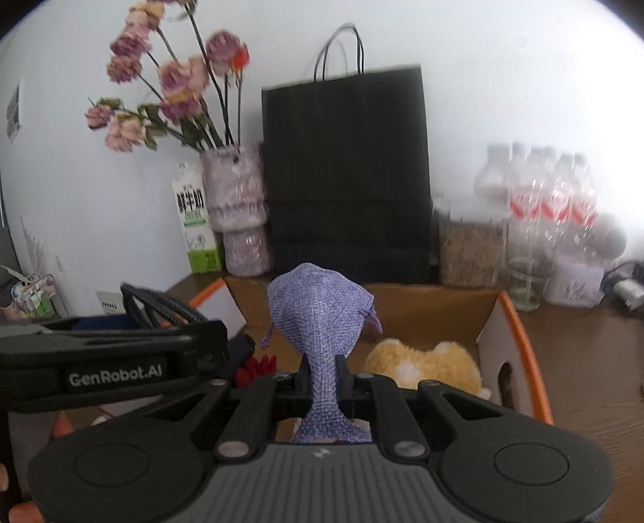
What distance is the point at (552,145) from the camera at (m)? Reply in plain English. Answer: The camera sees the point at (552,145) at a depth of 0.354 m.
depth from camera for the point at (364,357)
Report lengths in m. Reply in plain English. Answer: From the lens, the point at (364,357) is about 0.316 m away.
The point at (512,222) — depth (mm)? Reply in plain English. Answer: Along the camera's viewing axis, the point at (512,222) is 376 mm out.
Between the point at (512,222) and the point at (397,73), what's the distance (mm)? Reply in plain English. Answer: In the real scene, the point at (512,222) and the point at (397,73) are separated by 271 mm, point to point.
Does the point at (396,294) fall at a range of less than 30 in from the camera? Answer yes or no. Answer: yes
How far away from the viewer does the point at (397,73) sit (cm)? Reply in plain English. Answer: From where the picture was taken, the point at (397,73) is about 31.1 cm away.
